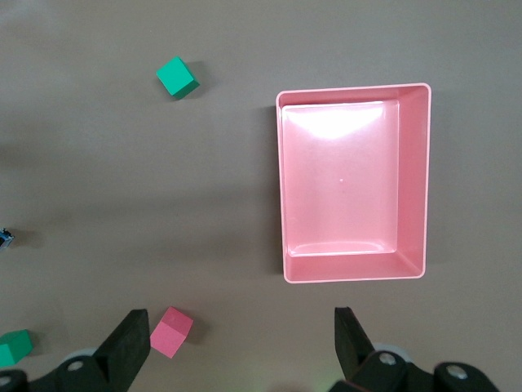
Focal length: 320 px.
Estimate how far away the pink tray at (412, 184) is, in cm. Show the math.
True size ≈ 32.4 cm
Edge pixels: (352, 88), (360, 279)
Apparent size = √((360 - 352)² + (279 - 88)²) = 191 px
Depth = focal length × true size / apparent size = 320 × 32.4 / 191 = 54.3 cm
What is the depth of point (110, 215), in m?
0.640
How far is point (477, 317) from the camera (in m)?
0.648
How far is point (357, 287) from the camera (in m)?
0.648
